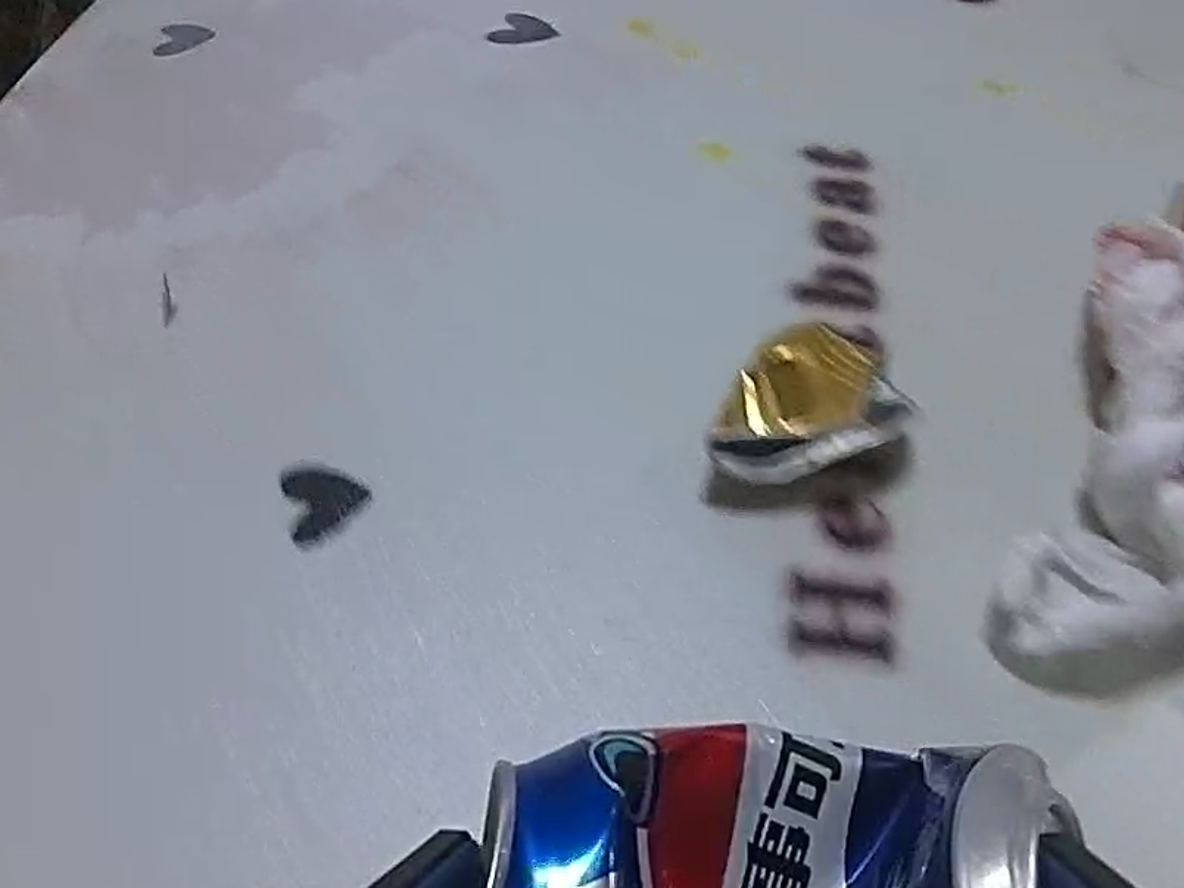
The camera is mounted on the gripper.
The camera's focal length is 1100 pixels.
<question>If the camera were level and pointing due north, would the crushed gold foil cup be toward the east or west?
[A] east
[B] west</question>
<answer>A</answer>
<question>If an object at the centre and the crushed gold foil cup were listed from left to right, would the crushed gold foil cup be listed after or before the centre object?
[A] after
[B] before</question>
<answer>A</answer>
